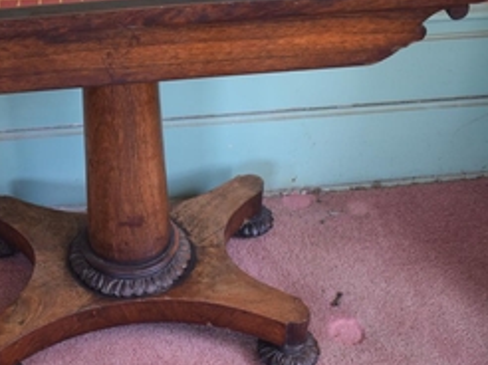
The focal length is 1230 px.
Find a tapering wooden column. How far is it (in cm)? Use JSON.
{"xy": [127, 197], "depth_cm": 183.0}
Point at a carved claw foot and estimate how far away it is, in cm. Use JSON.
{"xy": [290, 356], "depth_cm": 185.5}
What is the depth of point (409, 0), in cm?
150.2
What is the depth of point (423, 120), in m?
2.167
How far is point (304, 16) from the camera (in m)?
1.508
